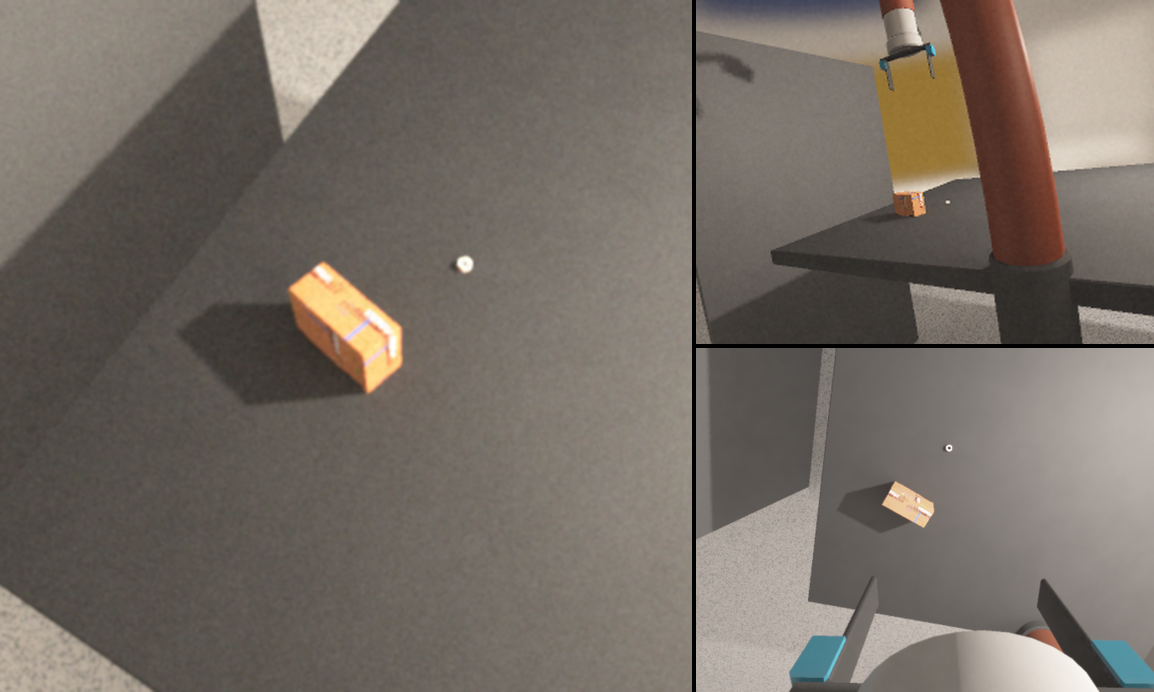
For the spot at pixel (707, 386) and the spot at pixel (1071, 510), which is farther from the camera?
spot at pixel (707, 386)
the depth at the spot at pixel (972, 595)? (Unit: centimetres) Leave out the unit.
52.8
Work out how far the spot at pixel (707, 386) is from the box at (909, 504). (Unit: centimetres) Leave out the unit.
58.3
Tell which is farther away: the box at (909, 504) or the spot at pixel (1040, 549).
spot at pixel (1040, 549)
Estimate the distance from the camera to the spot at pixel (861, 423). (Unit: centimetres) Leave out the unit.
41.4
